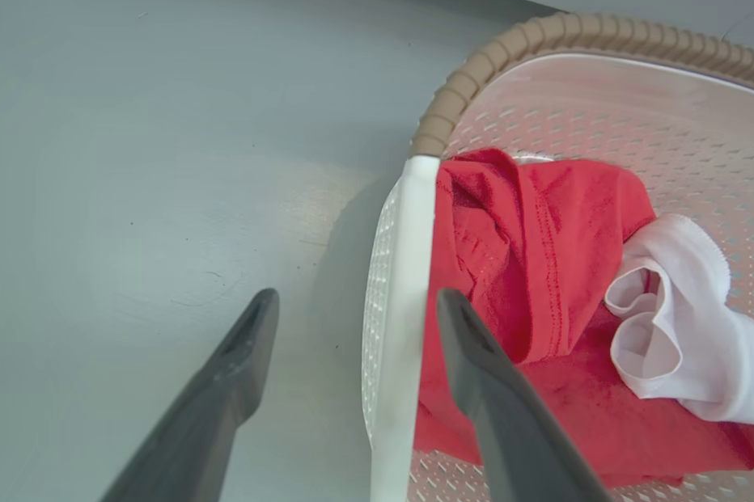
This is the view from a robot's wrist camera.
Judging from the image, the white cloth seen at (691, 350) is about 11 centimetres long.
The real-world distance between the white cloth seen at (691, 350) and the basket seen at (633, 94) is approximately 13 centimetres.
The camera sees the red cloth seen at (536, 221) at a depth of 20 centimetres.
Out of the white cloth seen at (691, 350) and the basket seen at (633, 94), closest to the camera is the basket.
